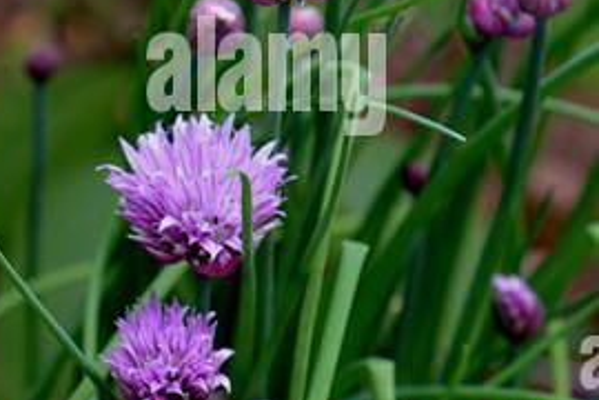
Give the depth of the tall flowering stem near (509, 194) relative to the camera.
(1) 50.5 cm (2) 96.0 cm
(1) 50.5 cm
